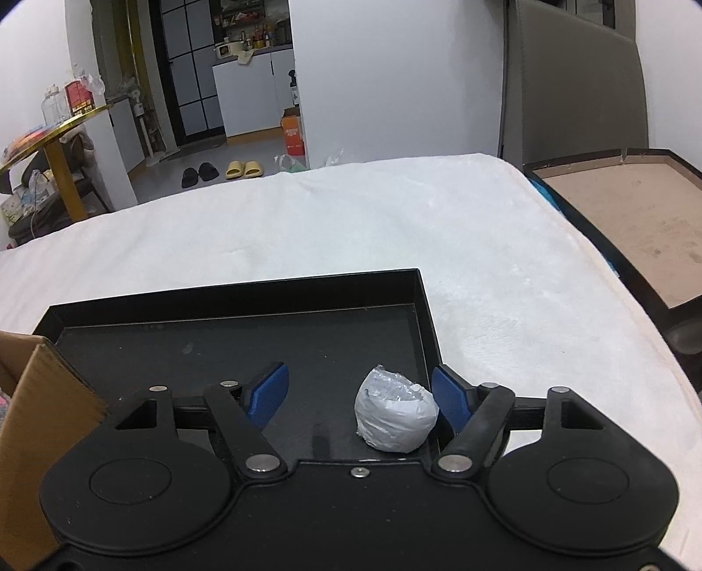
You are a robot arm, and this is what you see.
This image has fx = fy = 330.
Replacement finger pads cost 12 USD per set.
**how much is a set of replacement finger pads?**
12 USD

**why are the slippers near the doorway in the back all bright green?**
They aren't green; one pair is black and the other is yellowish tan.

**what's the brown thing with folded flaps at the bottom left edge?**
It looks like an open cardboard box.

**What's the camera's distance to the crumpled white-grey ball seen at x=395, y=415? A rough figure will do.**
It's roughly 15 cm from the lens.

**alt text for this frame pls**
A black gripper with blue finger pads reaches over a white-covered table toward a crumpled plastic ball.

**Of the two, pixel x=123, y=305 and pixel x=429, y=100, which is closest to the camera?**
Pixel x=123, y=305, by the look of it.

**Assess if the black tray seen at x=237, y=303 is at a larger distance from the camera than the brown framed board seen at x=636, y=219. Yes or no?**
no

